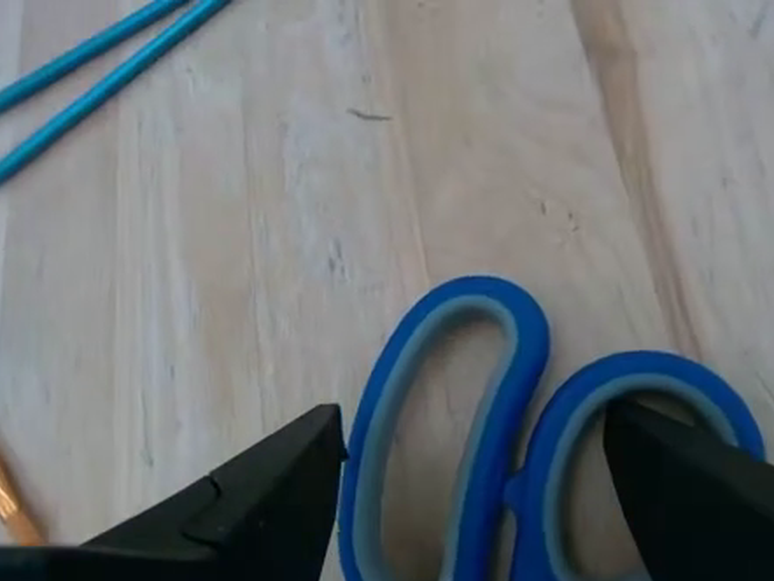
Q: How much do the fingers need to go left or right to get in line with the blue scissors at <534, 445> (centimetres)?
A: Right 1.1 centimetres.
